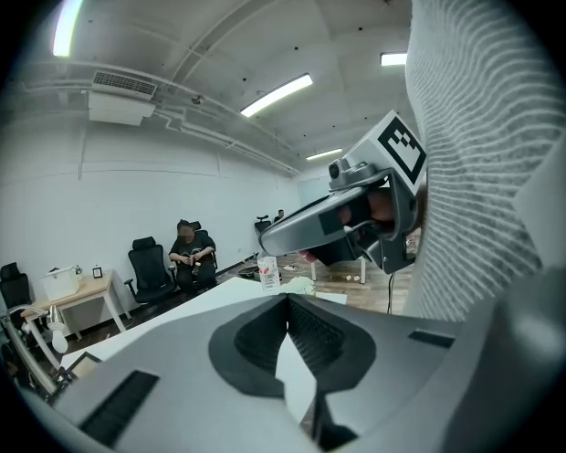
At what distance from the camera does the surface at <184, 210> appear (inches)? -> About 88.1 inches from the camera.
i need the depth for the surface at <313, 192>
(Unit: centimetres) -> Roughly 567.1 centimetres from the viewpoint.
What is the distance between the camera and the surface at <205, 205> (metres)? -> About 2.609 metres.
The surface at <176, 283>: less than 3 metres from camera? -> Yes
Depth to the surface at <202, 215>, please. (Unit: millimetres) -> 2534 millimetres from the camera.
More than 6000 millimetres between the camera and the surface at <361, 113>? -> No
